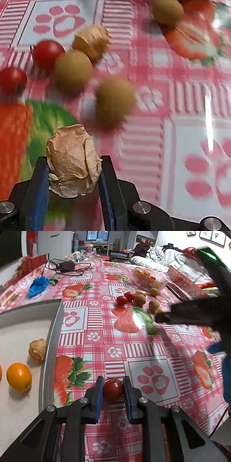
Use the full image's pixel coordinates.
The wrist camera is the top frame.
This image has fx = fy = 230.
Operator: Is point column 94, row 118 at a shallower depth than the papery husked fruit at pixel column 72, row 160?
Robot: no
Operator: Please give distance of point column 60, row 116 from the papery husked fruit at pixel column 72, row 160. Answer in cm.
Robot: 5.1 cm
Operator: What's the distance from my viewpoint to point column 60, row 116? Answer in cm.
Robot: 15.2 cm
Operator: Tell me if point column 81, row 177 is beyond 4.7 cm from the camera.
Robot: yes
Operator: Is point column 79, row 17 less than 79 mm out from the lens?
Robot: no
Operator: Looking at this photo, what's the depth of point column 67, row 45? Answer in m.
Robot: 0.178 m
